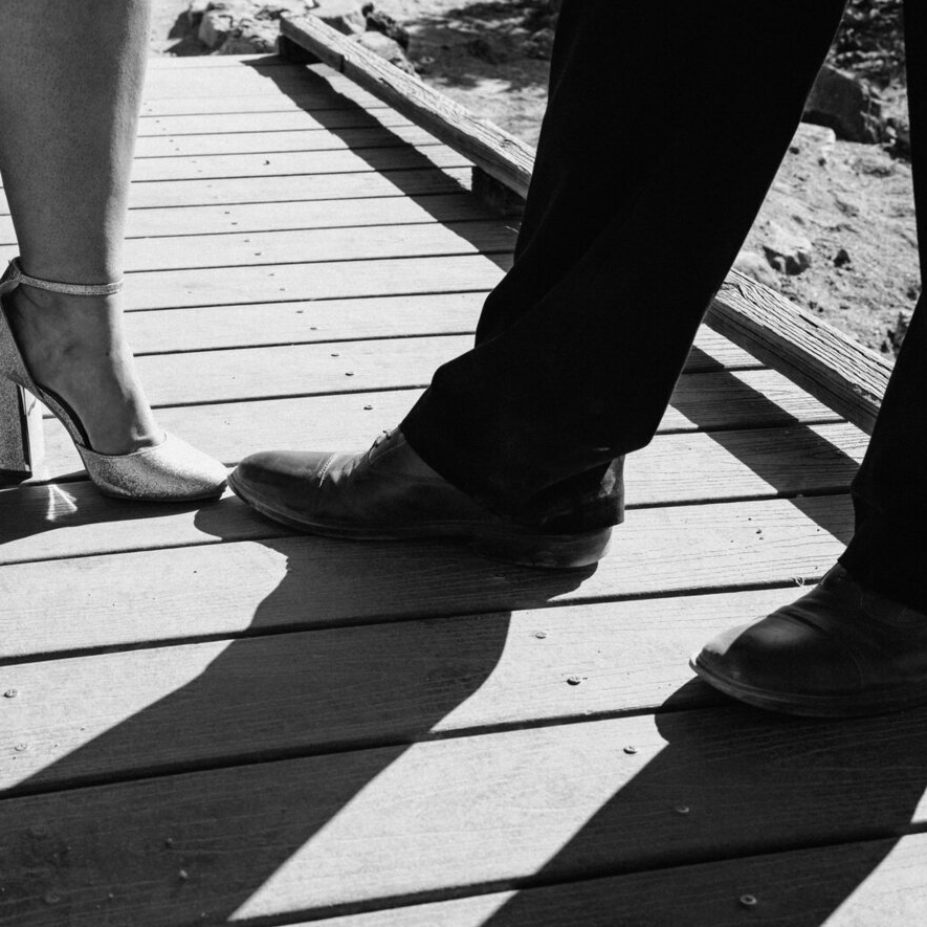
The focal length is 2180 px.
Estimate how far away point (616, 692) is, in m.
1.457
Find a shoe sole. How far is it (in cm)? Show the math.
Location: (466, 532)
Endpoints: (232, 489), (607, 552)
Size in pixels = √((607 - 232)² + (552 - 489)²) = 380 px
Real size ≈ 27.6 cm
Distance from the camera = focal length · real size / size in pixels = 2180 · 27.6 / 380 = 158.3 cm
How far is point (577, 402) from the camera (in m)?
1.483
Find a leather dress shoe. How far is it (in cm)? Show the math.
Location: (399, 504)
Endpoints: (235, 470), (607, 548)
Size in pixels = √((607 - 235)² + (548 - 470)²) = 380 px
Real size ≈ 28.0 cm
Distance from the camera = focal length · real size / size in pixels = 2180 · 28.0 / 380 = 160.6 cm
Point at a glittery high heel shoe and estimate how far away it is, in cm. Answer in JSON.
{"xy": [28, 393], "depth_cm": 170.4}
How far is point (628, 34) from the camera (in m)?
1.401
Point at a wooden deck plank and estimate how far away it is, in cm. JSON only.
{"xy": [160, 735], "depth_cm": 140.6}
